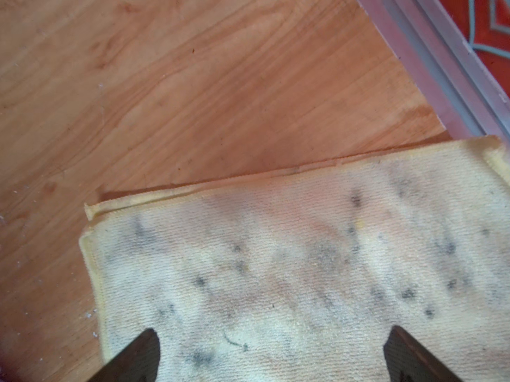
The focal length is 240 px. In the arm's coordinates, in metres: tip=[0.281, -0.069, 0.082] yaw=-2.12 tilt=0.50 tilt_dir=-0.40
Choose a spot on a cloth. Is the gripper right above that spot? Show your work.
Cloth: pixel (273, 270)
Spot straight below the gripper: (284, 288)
Offset right in the image: about -0.008 m
Offset up in the image: about 0.011 m
Image right, in the arm's axes = (cos(yaw), sin(yaw)) = (cos(-2.12), sin(-2.12)) = (-0.522, -0.853)
Image up, in the arm's axes = (-sin(yaw), cos(yaw)) = (0.853, -0.522)
Move = offset right * image right + offset up * image up = -0.008 * (-0.522, -0.853) + 0.011 * (0.853, -0.522) = (0.014, 0.001) m
Goal = tip + move = (0.281, -0.069) + (0.014, 0.001) = (0.295, -0.068) m
Distance to move = sqrt(0.014^2 + 0.001^2) = 0.014 m
Lined up (within 0.02 m)? 0.014 < 0.02, so yes
